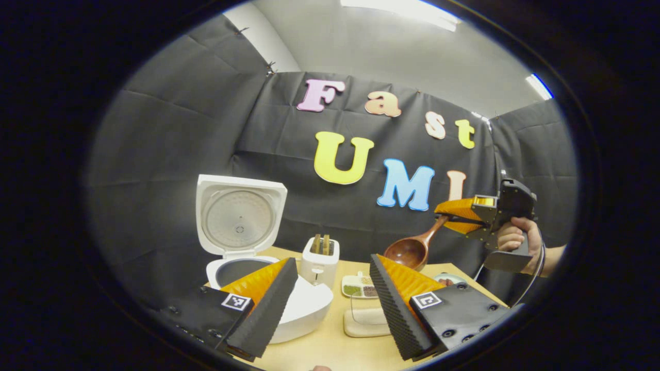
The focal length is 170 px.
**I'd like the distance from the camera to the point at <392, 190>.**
Roughly 961 millimetres

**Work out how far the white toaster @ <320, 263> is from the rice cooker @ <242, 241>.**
Roughly 276 millimetres

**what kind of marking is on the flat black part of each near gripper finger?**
black and white square fiducial tag

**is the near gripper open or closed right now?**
open

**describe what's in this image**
A fisheye view past two orange and black gripper fingers shows a table with an open white rice cooker, a white toaster with bread and a small divided dish, while a hand at right works a second gripper holding a brown ladle in front of a black backdrop with colorful letters.

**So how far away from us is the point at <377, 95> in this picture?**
Roughly 975 millimetres

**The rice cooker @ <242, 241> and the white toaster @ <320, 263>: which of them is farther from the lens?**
The white toaster

